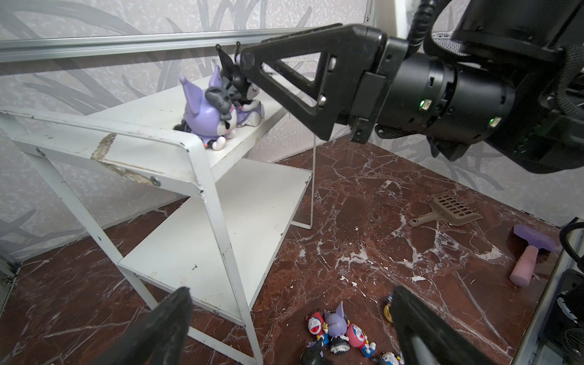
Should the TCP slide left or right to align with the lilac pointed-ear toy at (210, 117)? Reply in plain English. For alignment with the lilac pointed-ear toy at (210, 117), the direction of travel is left.
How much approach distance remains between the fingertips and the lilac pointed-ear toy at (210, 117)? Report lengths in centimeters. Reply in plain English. Only counting the approach direction, the lilac pointed-ear toy at (210, 117) is forward of the fingertip plane by 7.5 centimetres.
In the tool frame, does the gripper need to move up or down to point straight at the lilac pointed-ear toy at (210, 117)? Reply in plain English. For pointing at the lilac pointed-ear toy at (210, 117), the required vertical shift in the end effector's frame is up.
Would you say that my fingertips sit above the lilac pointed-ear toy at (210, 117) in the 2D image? No.
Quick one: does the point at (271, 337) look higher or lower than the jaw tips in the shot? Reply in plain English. The point at (271, 337) is lower in the shot.
